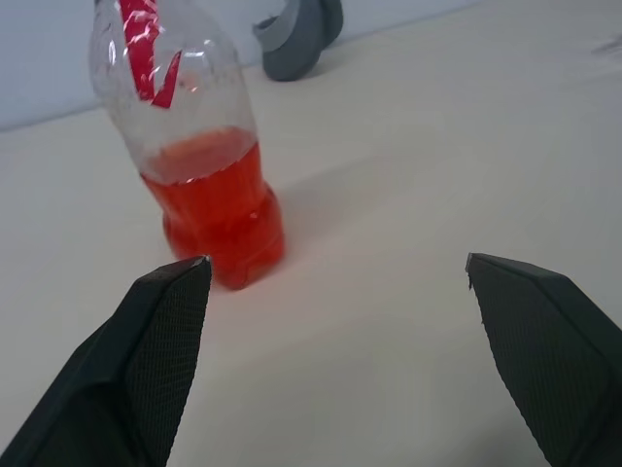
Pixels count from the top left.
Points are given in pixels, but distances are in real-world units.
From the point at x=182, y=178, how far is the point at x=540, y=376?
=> Roughly 14.8 cm in a straight line.
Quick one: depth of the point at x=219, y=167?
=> The point at x=219, y=167 sits about 17.0 cm away.
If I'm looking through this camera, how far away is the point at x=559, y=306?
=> 6.8 cm from the camera.
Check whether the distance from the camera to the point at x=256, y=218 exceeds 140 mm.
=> yes
